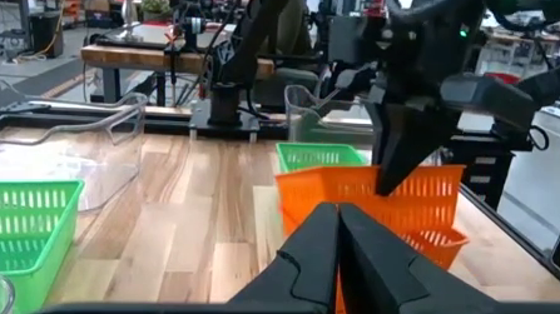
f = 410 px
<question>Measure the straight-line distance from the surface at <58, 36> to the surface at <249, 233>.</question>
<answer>5391 mm</answer>
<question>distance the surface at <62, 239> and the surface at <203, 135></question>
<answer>384 mm</answer>
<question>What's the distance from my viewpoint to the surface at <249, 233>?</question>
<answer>460 mm</answer>
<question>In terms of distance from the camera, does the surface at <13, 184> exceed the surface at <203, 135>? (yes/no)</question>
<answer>No</answer>
